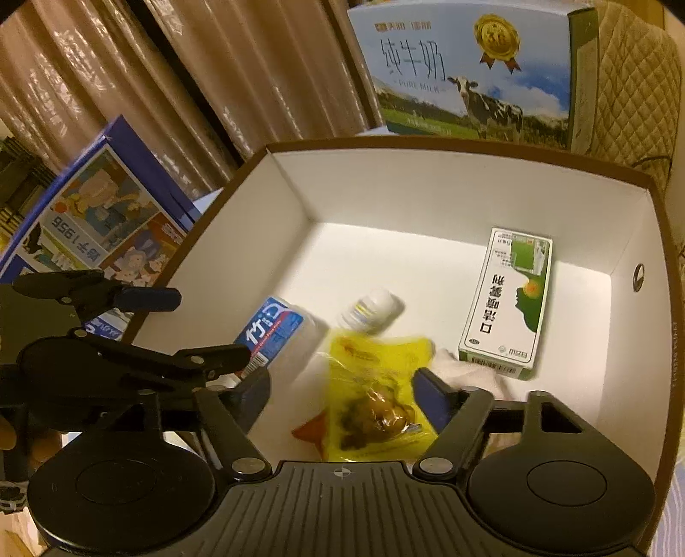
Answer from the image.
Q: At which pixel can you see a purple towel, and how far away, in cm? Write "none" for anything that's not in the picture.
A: none
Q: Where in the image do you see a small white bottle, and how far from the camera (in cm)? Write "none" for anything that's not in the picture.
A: (373, 311), 26.1 centimeters
